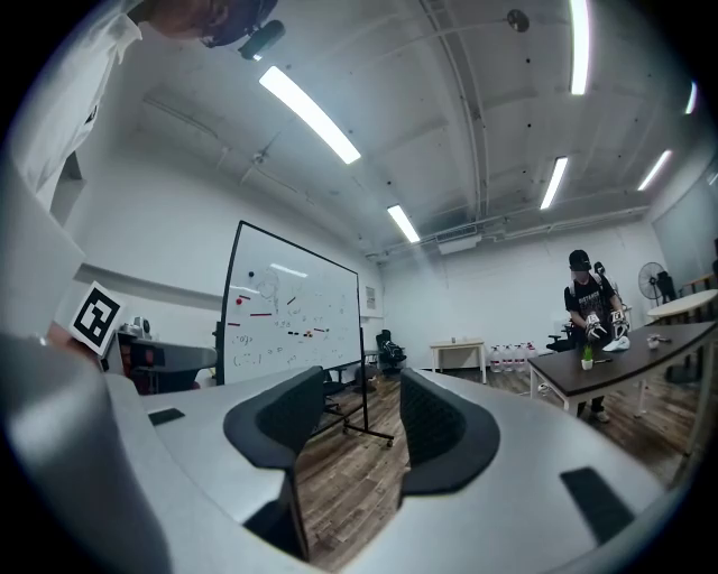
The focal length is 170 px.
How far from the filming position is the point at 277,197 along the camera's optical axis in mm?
2413

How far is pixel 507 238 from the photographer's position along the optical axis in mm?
3095

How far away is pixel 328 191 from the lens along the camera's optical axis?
2.686m

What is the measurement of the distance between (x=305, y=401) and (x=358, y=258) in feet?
14.111

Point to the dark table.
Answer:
(628, 363)

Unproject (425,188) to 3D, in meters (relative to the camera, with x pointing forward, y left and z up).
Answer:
(2.749, -1.194, 1.768)

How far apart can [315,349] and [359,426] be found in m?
1.319

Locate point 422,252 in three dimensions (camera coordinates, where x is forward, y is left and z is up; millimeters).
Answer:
(4621, -1761, 928)

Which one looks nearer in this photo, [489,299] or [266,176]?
[266,176]

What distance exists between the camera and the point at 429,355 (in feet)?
12.879

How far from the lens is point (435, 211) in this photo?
3.337 m

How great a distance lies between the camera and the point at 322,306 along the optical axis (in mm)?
1294

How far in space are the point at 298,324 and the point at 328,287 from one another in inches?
16.72

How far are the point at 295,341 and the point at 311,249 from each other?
7.277 ft

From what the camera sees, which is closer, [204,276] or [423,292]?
[204,276]

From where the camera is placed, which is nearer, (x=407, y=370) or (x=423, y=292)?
(x=407, y=370)

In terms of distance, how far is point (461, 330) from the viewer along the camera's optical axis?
11.872 feet

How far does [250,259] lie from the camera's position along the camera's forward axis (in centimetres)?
86.2
